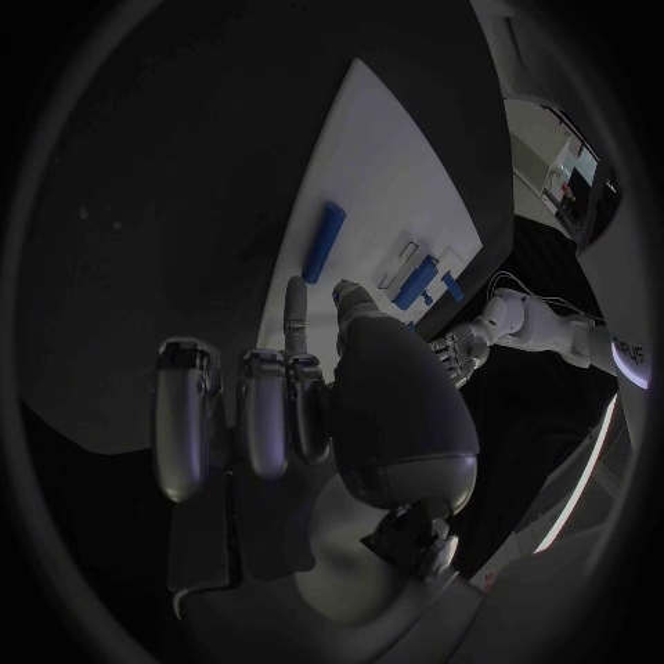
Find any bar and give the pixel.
[325, 242]
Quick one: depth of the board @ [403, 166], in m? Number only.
0.111
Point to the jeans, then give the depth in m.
Not found
